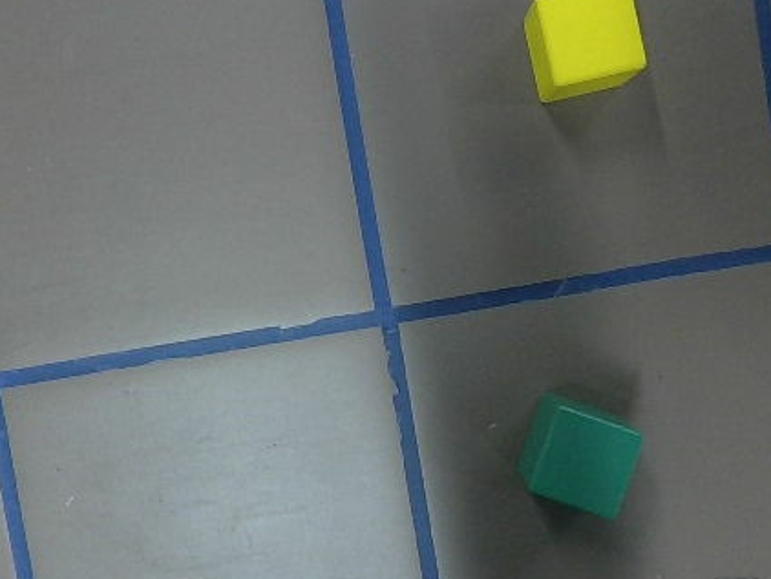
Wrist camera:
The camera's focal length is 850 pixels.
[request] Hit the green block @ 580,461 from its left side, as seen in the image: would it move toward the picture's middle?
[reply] no
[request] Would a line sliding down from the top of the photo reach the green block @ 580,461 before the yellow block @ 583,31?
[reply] no
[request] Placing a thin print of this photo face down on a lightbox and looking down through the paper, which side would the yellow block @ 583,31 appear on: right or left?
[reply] left
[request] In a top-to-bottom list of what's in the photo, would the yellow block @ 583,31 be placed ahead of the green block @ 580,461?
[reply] yes
